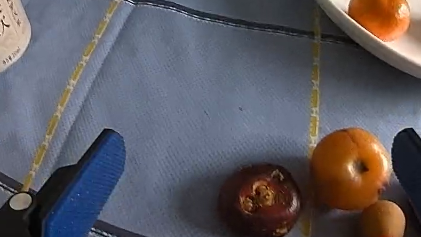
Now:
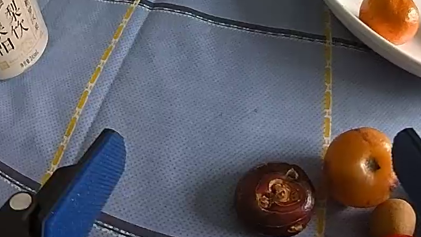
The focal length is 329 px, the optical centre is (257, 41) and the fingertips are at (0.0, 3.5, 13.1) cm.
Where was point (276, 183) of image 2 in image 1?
[260, 185]
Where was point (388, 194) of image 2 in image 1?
[377, 196]
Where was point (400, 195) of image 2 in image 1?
[392, 196]
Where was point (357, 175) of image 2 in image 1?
[344, 177]
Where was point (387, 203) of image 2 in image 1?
[376, 205]
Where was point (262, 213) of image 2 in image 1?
[246, 216]
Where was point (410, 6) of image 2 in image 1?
[400, 2]
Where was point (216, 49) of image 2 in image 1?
[201, 45]
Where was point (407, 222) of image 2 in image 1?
[396, 226]
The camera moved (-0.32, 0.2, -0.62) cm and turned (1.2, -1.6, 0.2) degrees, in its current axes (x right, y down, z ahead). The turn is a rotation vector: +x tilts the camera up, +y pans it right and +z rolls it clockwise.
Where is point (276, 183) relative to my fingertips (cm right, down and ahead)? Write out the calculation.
Same point in image 1: (260, 185)
Lens distortion: large, but it mostly cancels out here
With the camera's turn undone = (260, 185) rotated by (-1.2, 1.6, -0.2) degrees = (270, 193)
Parallax in y = 193 - 183 = 10 px
Pixels from centre = 193 - 41 = 152 px
Depth = (focal length * move down - pixels from centre * move ahead) / parallax = (329 * 0.2 - 152 * (-0.62)) / 10 = (65.8 - (-94.24)) / 10 = 160.04 / 10 = 16.0 cm
Right of the camera: about 0.9 cm
Down from the camera: about 7.4 cm
Offset = (right, down, depth) - fingertips = (0.9, 7.4, 16.0) - (0.0, 3.5, 13.1) = (0.9, 3.9, 2.9) cm
Between the fingers? no
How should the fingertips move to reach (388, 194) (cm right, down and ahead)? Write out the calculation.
Same point in image 1: (377, 196)
Lens distortion: too large to triangulate
Estimated depth: about 15.0 cm
Right of the camera: about 6.9 cm
Down from the camera: about 8.1 cm
Offset = (right, down, depth) - fingertips = (6.9, 8.1, 15.0) - (0.0, 3.5, 13.1) = (6.9, 4.6, 1.9) cm
Between the fingers? no
